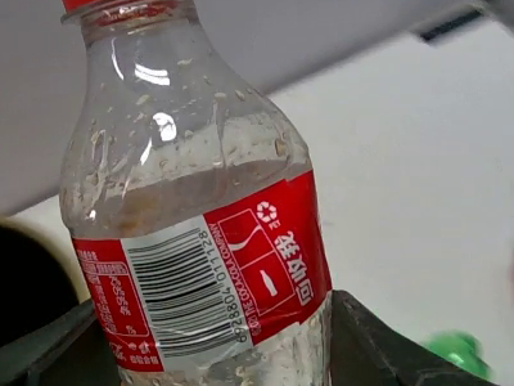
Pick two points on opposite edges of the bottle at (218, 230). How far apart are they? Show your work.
Actual span ≈ 5.2 cm
Edges: (77, 254), (316, 215)
Span in the image = sqrt((316 - 77)^2 + (254 - 215)^2) = 242 px
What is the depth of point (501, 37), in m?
0.718
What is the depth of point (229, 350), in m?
0.105
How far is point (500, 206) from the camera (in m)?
0.598
